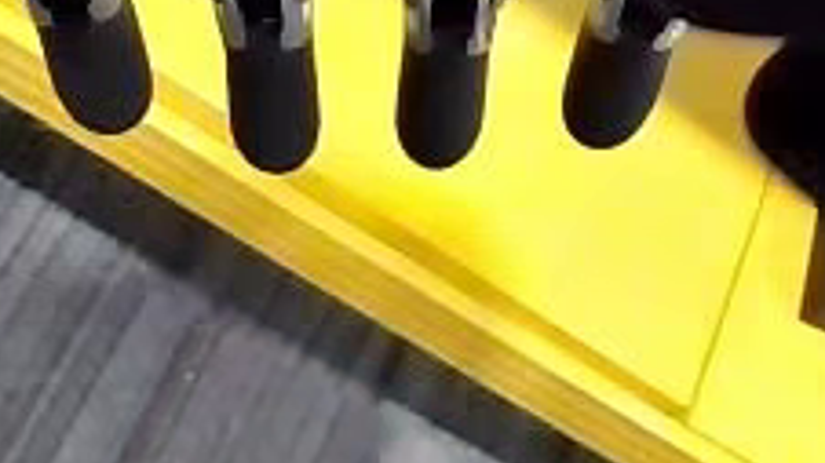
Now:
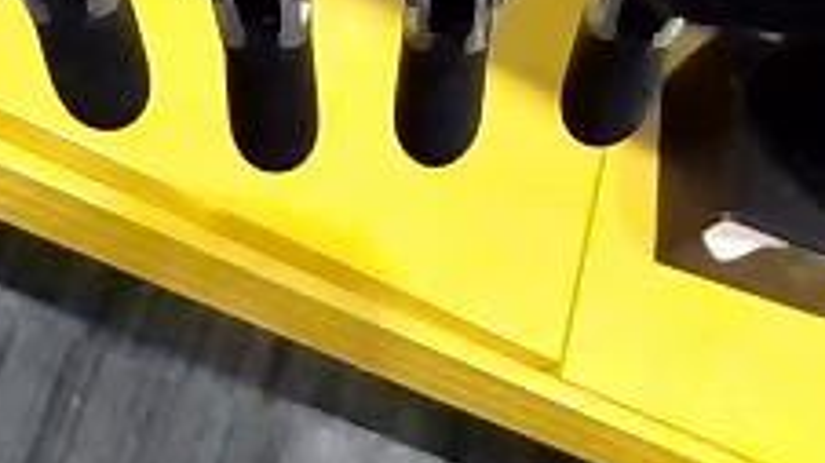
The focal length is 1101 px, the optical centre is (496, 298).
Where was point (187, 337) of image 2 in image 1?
[307, 326]
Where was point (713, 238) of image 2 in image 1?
out of view
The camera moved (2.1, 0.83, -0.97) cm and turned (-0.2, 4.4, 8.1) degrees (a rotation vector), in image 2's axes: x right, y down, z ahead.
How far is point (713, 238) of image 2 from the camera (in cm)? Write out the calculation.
Same point in image 1: out of view, so can't triangulate
Estimated depth ≈ 48.2 cm
